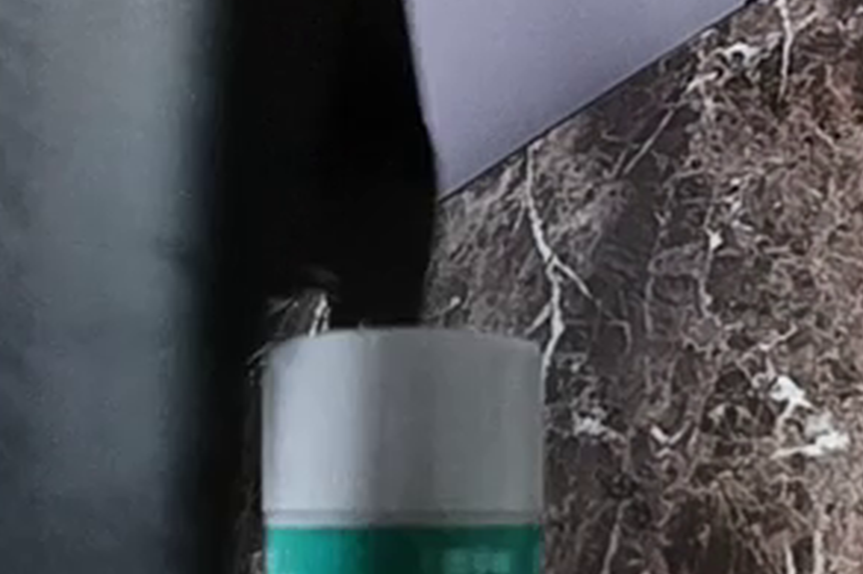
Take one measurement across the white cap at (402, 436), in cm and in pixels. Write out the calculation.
Actual size ≈ 1.4 cm
Edge pixels: (402, 331), (402, 522)
Size in the image = 522 - 331 = 191 px
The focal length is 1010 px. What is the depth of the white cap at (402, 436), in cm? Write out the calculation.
Distance from the camera = focal length · actual size / size in the image = 1010 · 1.4 / 191 = 7.4 cm
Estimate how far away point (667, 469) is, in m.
0.36
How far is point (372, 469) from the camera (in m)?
0.07
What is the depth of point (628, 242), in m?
0.44
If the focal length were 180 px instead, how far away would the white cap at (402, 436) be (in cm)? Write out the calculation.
Distance from the camera = focal length · actual size / size in the image = 180 · 1.4 / 191 = 1.3 cm
